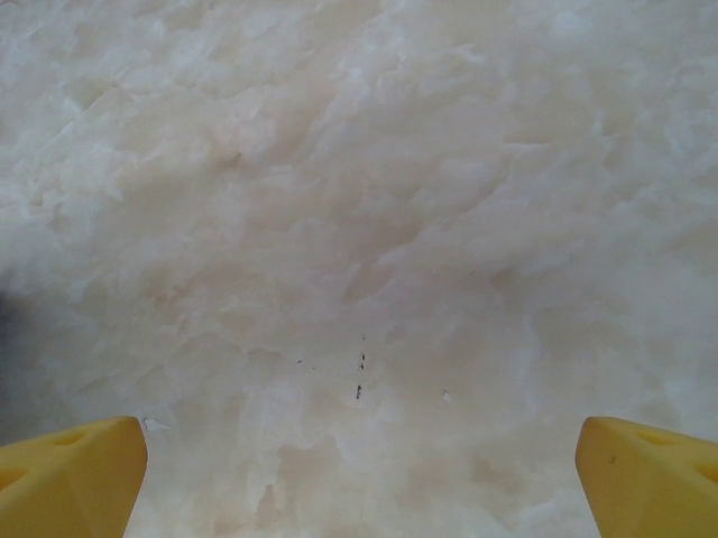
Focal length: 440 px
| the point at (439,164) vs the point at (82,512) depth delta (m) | 0.15 |
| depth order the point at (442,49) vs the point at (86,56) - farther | point at (86,56) |
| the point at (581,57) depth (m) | 0.22 |
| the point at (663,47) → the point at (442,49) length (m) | 0.11 |
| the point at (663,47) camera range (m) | 0.21 |
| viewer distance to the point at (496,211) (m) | 0.21 |
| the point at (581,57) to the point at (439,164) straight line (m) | 0.09 |
